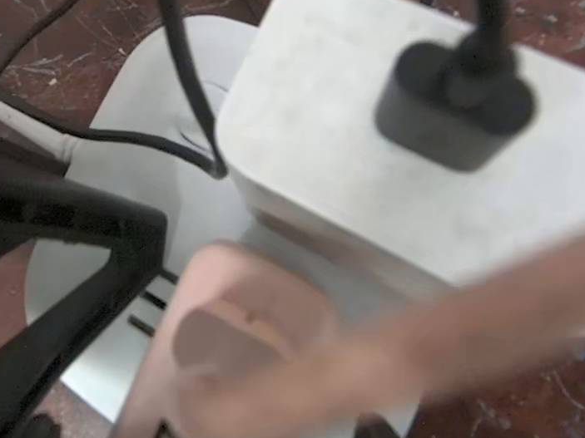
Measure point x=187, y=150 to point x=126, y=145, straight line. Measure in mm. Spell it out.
Seventeen millimetres.
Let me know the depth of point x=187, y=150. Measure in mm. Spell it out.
One hundred thirty-nine millimetres.
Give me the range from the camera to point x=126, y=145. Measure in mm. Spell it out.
One hundred forty-one millimetres.
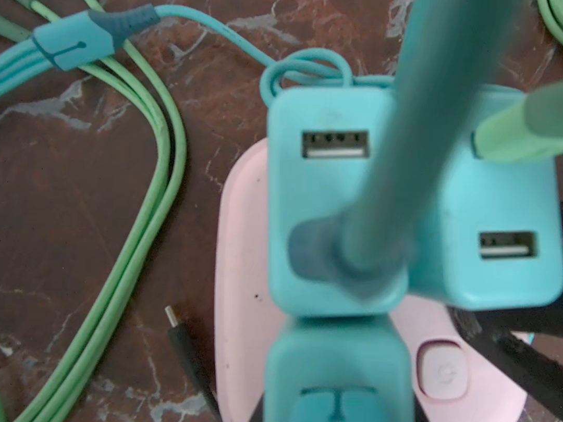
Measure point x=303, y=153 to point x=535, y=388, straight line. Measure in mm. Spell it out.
Eighty-three millimetres.
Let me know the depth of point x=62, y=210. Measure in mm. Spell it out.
One hundred forty-nine millimetres.
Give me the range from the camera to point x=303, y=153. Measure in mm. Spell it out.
Sixty-four millimetres.
